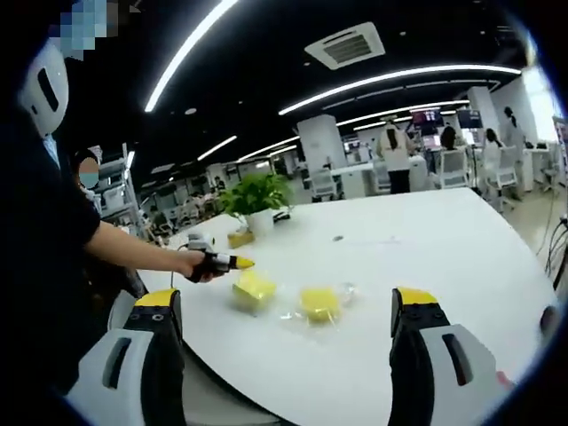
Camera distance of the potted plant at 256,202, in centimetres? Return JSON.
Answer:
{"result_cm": 91.4}
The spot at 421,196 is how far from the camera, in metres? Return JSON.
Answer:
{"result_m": 0.820}
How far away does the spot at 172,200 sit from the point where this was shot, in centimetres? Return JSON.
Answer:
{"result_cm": 511.3}
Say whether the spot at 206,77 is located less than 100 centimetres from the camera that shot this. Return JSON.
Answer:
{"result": false}
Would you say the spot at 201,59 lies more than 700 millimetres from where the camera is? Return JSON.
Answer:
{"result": true}
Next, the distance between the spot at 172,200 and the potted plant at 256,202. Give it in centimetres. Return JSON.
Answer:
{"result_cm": 539.4}
